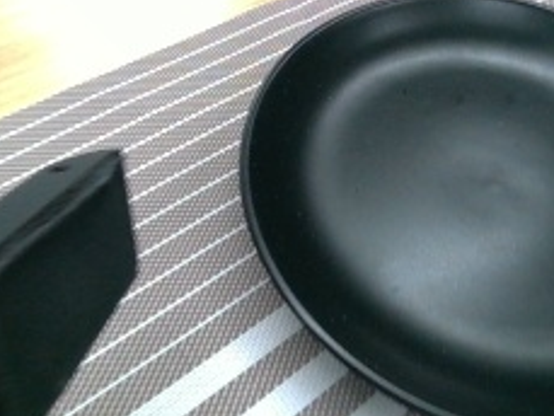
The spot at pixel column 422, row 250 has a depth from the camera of 20.1 centimeters.
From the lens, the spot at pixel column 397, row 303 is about 18.8 centimeters away.
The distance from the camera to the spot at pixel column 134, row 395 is 18.6 centimeters.
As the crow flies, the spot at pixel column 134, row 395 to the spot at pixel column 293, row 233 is 7.6 centimeters.
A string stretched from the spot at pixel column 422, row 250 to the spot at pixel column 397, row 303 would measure 2.5 centimeters.
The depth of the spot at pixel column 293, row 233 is 19.8 centimeters.
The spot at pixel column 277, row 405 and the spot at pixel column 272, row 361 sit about 1.5 centimeters from each other.
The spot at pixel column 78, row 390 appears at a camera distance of 18.8 centimeters.
